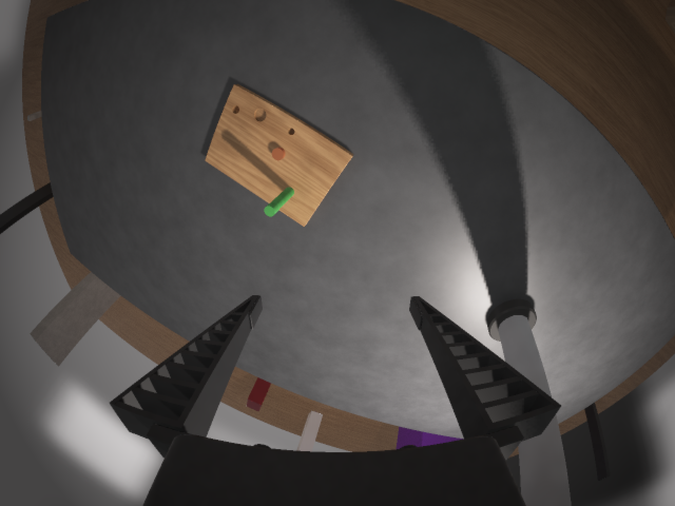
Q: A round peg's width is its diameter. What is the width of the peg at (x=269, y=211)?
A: 0.013 m.
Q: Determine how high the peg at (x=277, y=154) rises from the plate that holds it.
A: 0.006 m.
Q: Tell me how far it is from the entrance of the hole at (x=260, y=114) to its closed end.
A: 0.004 m.
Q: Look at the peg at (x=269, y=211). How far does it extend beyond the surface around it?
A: 0.062 m.
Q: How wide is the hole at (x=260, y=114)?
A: 0.017 m.
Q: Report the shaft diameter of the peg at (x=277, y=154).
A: 0.016 m.
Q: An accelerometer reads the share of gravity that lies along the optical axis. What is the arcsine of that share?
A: 54°.
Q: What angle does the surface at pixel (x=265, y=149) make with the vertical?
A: 90°.
